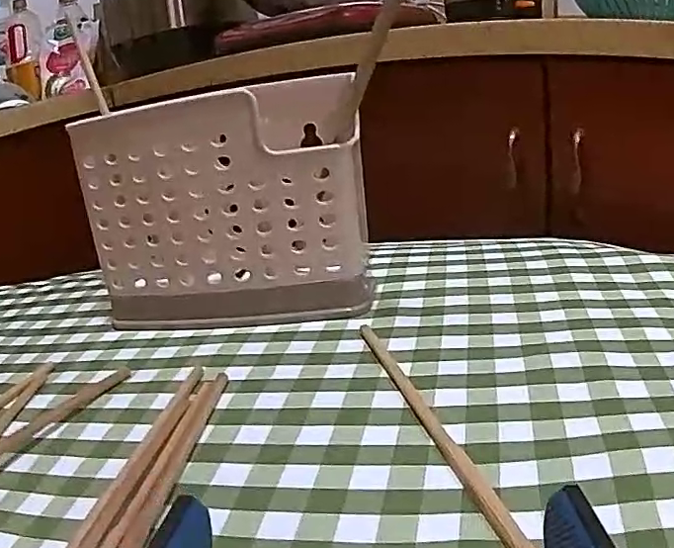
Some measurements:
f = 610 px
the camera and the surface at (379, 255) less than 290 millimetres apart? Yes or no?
no
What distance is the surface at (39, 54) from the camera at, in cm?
118.3 centimetres
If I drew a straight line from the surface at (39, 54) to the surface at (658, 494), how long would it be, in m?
1.394 metres
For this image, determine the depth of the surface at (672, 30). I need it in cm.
49.2 centimetres
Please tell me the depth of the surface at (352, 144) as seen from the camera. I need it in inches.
13.8 inches
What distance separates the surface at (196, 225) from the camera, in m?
0.366 metres
